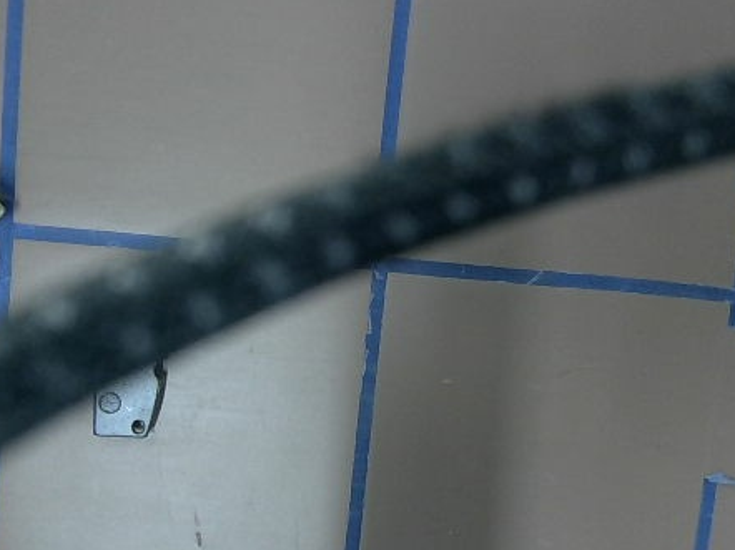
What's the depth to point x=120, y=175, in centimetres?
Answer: 49.0cm
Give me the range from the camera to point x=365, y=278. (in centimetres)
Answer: 50.4cm
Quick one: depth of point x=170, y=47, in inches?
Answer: 19.2in
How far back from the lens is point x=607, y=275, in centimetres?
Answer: 51.2cm
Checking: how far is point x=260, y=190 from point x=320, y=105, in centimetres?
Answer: 6.6cm
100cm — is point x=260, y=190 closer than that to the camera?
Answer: yes
